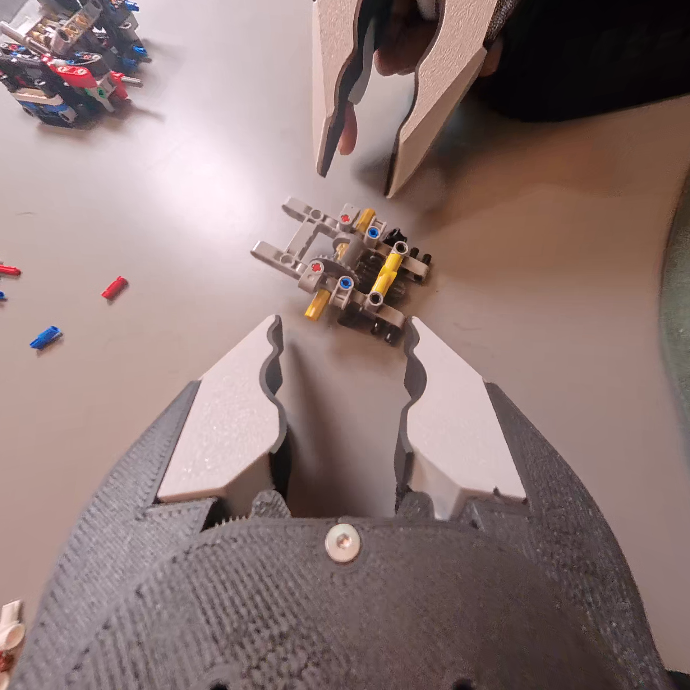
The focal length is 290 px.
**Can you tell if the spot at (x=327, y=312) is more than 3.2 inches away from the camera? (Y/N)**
Y

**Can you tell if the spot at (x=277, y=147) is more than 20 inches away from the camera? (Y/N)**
N

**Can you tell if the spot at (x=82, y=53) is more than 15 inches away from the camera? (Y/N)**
N

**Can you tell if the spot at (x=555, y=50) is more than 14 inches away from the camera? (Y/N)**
N

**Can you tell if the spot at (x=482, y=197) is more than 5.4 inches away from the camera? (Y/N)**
Y

